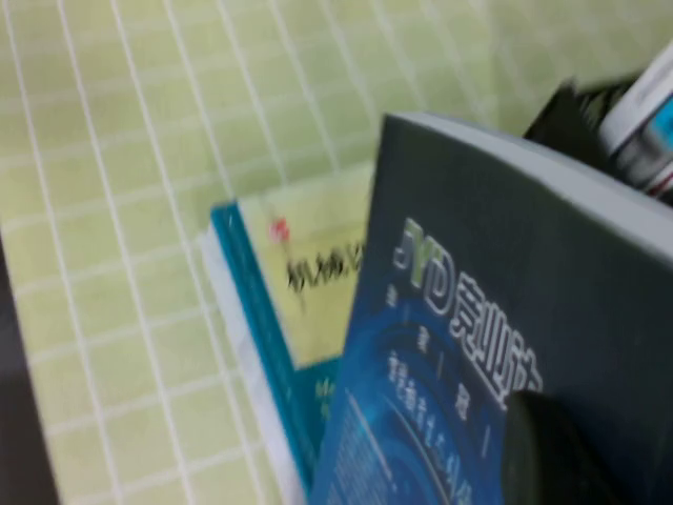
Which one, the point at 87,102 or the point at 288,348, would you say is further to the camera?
the point at 87,102

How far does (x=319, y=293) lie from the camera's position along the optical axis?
0.381 m

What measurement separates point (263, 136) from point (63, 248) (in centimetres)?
16.4

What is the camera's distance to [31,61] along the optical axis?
49.1 cm

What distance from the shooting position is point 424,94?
0.506m

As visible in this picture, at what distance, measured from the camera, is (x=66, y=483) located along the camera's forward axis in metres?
0.397

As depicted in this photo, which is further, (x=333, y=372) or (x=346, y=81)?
(x=346, y=81)

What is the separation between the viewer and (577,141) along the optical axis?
0.369 meters

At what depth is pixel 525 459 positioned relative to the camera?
0.298ft

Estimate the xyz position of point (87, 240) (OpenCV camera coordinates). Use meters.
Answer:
(-0.168, -0.014, 0.447)

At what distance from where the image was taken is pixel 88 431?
15.99 inches

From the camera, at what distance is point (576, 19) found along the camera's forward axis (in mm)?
544

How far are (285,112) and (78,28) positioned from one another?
176mm

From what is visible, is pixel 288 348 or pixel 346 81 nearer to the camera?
pixel 288 348

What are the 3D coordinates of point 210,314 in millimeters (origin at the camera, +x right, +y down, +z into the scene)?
(-80, 37, 432)

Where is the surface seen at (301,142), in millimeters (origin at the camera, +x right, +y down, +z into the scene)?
(-21, -89, 483)

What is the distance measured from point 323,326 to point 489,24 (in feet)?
1.044

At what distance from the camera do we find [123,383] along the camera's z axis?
0.416 metres

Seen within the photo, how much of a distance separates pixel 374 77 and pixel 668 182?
0.238 meters

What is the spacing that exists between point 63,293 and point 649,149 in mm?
374

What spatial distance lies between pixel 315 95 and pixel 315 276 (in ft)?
0.591
